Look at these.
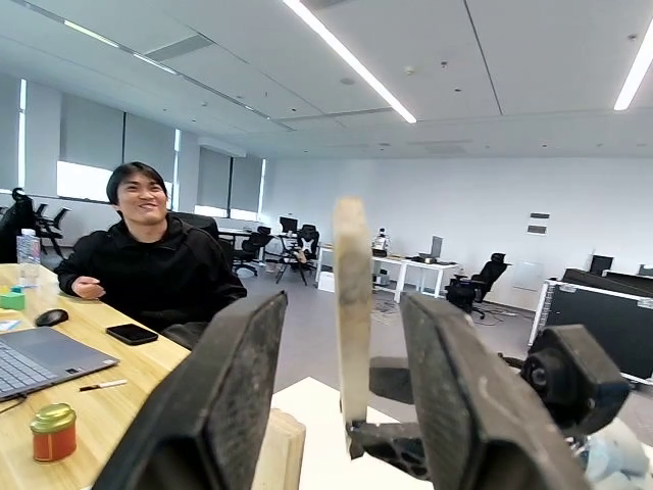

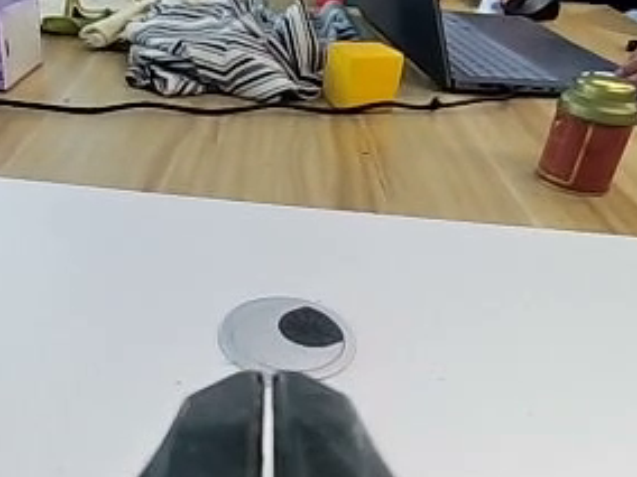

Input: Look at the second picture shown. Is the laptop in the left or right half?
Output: right
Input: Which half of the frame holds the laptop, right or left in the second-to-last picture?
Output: left
